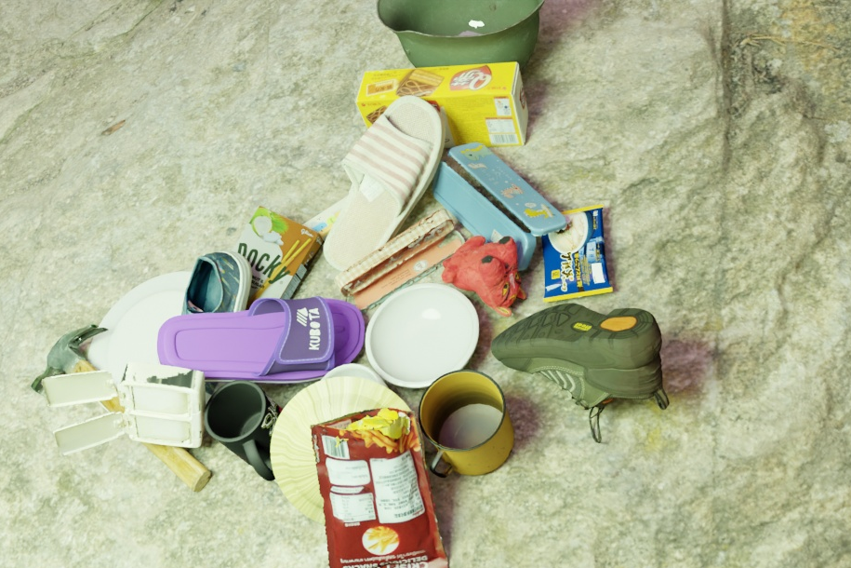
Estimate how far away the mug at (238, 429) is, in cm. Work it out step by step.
Edge pixels: (259, 386), (259, 475)
Real span parallel to the image plane ≈ 11.2 cm
Span in pixels = 475 - 386 = 89 px
Focal length ≈ 850 px
Depth = focal length * real span / span in pixels = 850 * 11.2 / 89 = 107.0 cm
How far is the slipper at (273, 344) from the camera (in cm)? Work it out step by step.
Edge pixels: (157, 339), (364, 339)
Real span parallel to the image plane ≈ 26.0 cm
Span in pixels = 364 - 157 = 207 px
Depth = focal length * real span / span in pixels = 850 * 26.0 / 207 = 106.8 cm
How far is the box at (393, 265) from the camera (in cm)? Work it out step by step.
Edge pixels: (346, 296), (456, 224)
Real span parallel to the image plane ≈ 17.9 cm
Span in pixels = sqrt((456 - 346)^2 + (296 - 224)^2) = 131 px
Depth = focal length * real span / span in pixels = 850 * 17.9 / 131 = 116.1 cm
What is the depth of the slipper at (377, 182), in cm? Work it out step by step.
Edge pixels: (437, 109), (324, 258)
Real span parallel to the image plane ≈ 25.6 cm
Span in pixels = sqrt((437 - 324)^2 + (258 - 109)^2) = 187 px
Depth = focal length * real span / span in pixels = 850 * 25.6 / 187 = 116.4 cm
